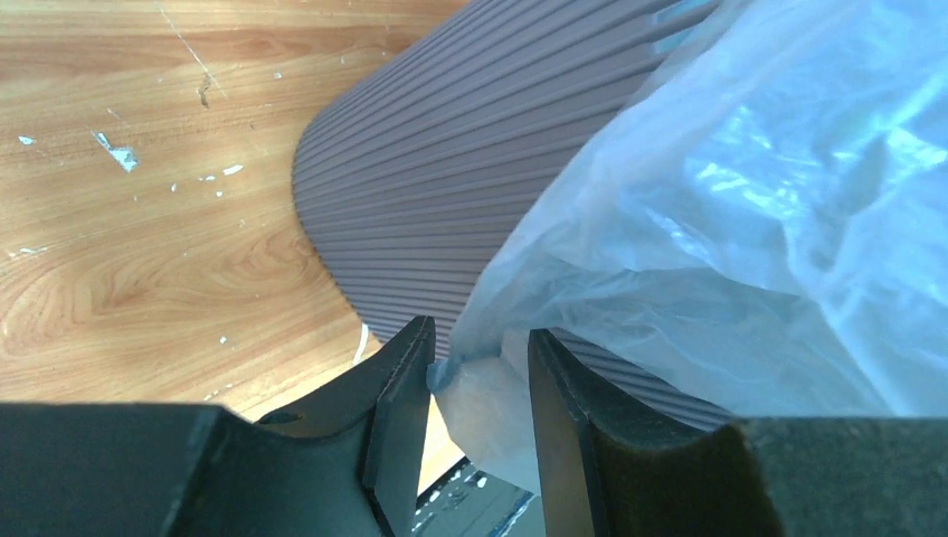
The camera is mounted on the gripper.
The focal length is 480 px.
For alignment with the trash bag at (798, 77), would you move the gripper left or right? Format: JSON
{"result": "right"}
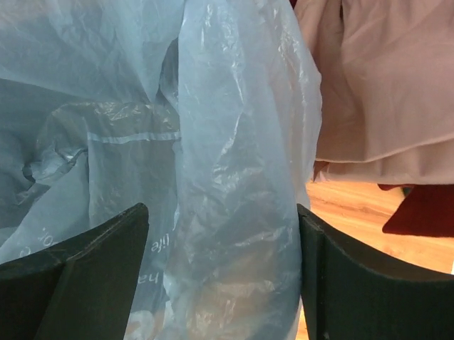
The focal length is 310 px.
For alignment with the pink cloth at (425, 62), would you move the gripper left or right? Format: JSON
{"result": "right"}
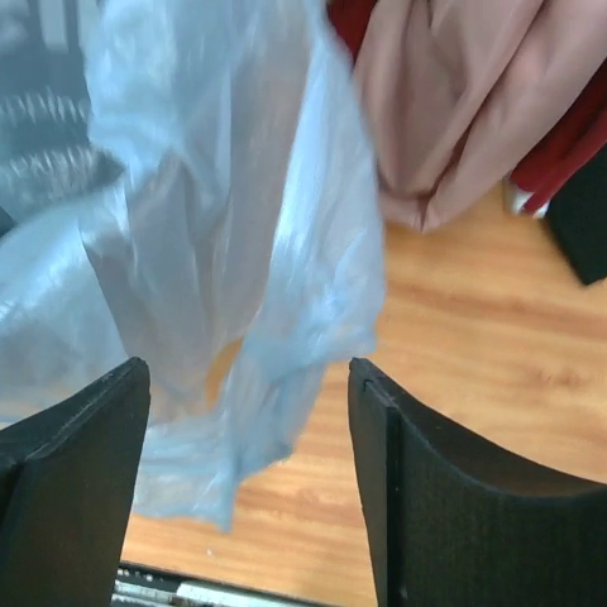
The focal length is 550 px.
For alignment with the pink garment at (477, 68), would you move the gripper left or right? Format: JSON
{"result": "right"}
